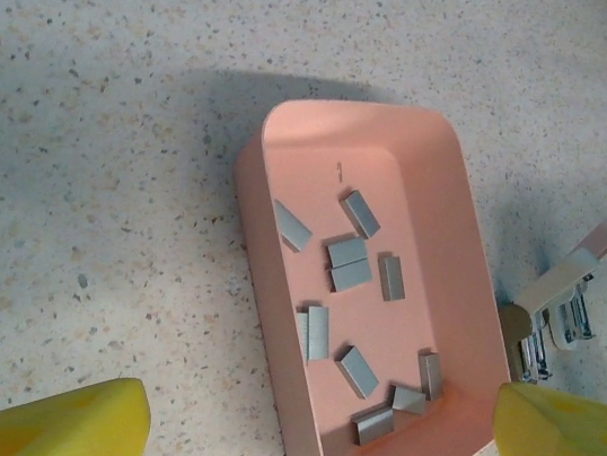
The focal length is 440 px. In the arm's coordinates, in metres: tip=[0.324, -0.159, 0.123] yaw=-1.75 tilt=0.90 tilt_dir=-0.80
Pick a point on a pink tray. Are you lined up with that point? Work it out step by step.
Pink tray: at (280, 347)
Spot straight below the gripper: (163, 372)
Gap right in the picture ≈ 0.043 m
Gap up in the picture ≈ 0.011 m
Picture right, in the arm's axes = (cos(yaw), sin(yaw)) = (cos(-1.75), sin(-1.75)) = (-0.178, -0.984)
Picture up, in the arm's axes = (-sin(yaw), cos(yaw)) = (0.984, -0.178)
Move = gap right · picture right + gap up · picture up = 0.043 · (-0.178, -0.984) + 0.011 · (0.984, -0.178) = (0.003, -0.044) m
New position = tip + move = (0.324, -0.159) + (0.003, -0.044) = (0.327, -0.203) m
Length of the move = √(0.003² + (-0.044)²) = 0.044 m
Lined up (within 0.02 m)? 0.044 ≥ 0.02, so no
